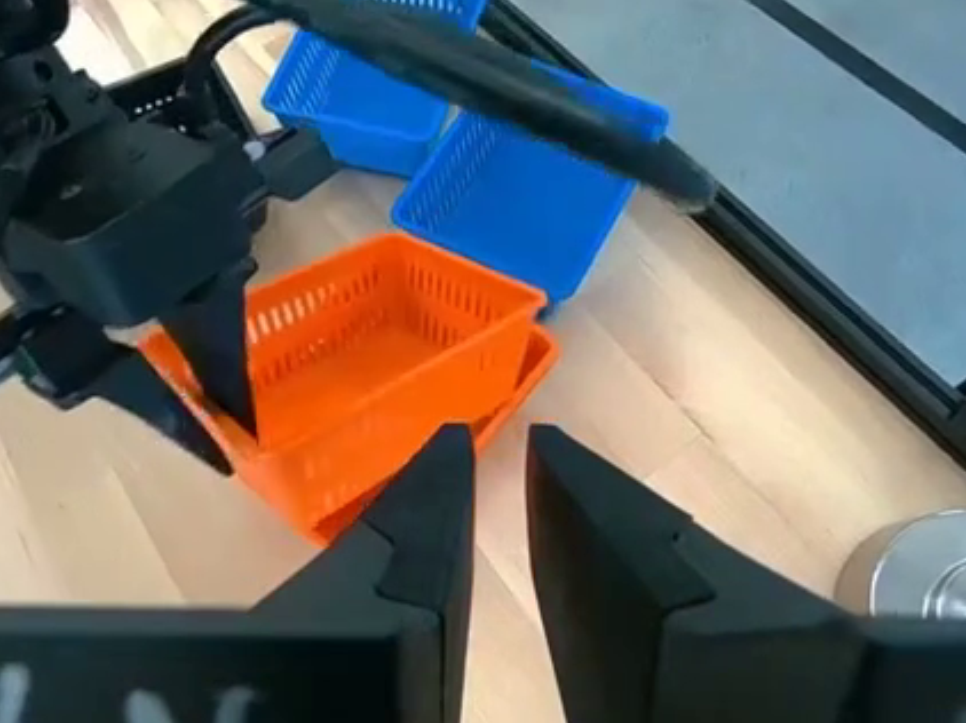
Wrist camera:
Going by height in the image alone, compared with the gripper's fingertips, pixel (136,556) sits lower.
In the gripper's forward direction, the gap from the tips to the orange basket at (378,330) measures 28.9 cm.
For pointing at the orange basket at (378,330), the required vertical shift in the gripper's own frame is down.
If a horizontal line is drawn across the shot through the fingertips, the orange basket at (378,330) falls above it.
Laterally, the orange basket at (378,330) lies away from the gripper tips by 3.4 cm left.
